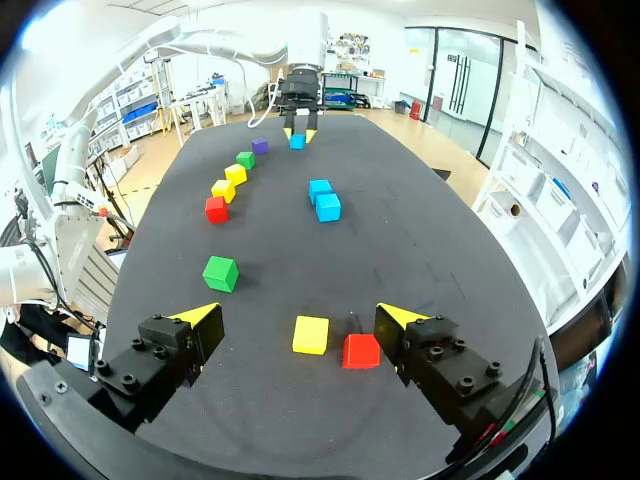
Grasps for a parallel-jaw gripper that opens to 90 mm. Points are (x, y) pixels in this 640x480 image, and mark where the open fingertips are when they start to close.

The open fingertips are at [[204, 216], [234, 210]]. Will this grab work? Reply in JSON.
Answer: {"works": true}

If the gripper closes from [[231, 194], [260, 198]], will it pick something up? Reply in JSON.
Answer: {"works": false, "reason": "misses"}

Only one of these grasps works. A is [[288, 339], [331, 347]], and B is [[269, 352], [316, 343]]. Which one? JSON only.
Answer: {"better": "A", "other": "finger_hits_object"}

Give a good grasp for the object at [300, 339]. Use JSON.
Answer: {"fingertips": [[285, 335], [336, 341]]}

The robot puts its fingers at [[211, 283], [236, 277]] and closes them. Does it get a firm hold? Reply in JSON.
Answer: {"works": false, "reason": "too_narrow"}

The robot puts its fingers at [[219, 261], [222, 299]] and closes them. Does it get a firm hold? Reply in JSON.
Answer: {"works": true}

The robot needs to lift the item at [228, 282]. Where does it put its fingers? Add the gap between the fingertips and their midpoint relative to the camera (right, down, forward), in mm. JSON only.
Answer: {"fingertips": [[200, 285], [248, 274]], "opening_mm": 62, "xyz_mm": [-100, 57, 237]}

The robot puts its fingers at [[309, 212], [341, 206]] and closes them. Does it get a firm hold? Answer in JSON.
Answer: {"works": true}

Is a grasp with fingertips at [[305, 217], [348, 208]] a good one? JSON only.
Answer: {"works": true}

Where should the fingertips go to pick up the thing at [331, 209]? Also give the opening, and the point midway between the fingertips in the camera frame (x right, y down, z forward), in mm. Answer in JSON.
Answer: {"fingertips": [[310, 213], [343, 210]], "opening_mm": 53, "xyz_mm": [31, -32, 324]}

